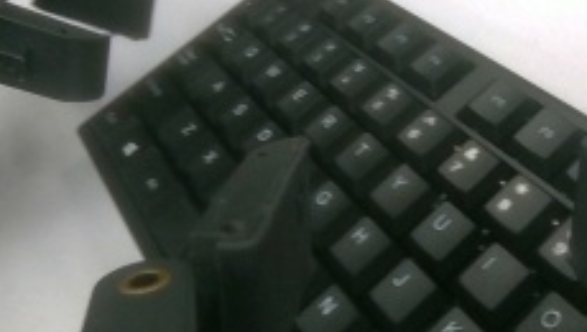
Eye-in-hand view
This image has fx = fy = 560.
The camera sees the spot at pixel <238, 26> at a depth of 24 cm.
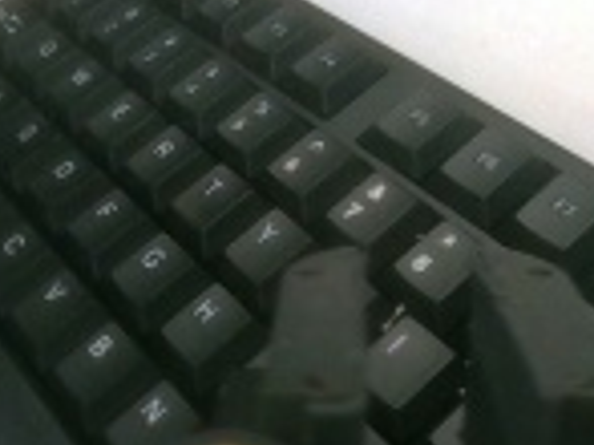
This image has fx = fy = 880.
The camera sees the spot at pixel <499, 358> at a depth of 9 cm.
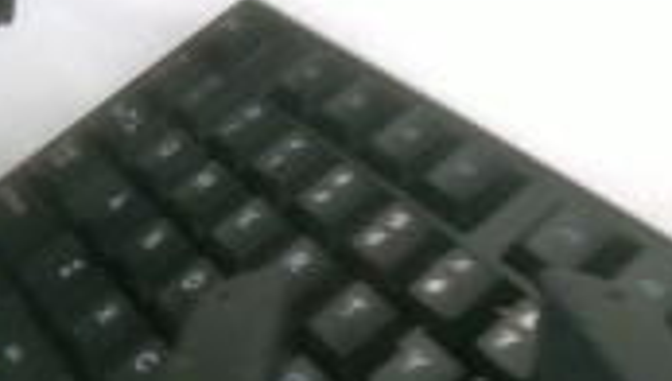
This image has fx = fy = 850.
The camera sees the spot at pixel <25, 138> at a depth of 27 cm.
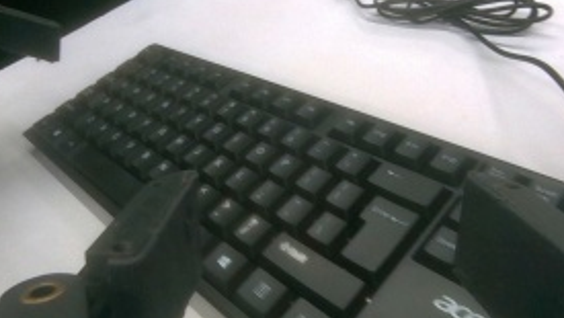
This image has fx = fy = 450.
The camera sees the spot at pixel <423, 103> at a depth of 27 cm.
